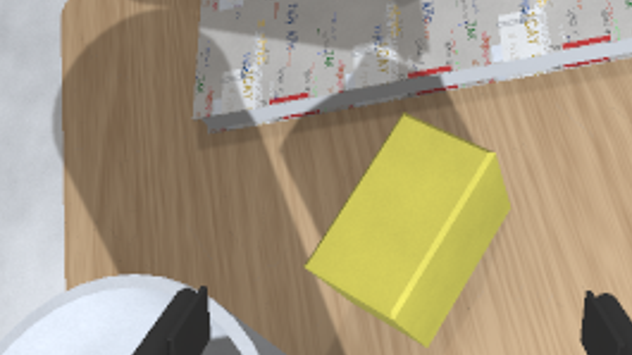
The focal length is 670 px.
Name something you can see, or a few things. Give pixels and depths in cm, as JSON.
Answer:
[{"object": "block", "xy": [413, 227], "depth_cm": 19.9}, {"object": "book", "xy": [480, 13], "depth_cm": 26.3}]

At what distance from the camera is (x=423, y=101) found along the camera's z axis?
0.893 ft

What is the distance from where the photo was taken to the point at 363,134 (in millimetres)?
276

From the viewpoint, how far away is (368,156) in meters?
0.271

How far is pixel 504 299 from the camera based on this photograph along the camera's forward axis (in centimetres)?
22.7

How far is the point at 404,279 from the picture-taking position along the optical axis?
0.193 metres

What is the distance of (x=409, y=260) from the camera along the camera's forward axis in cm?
19.5
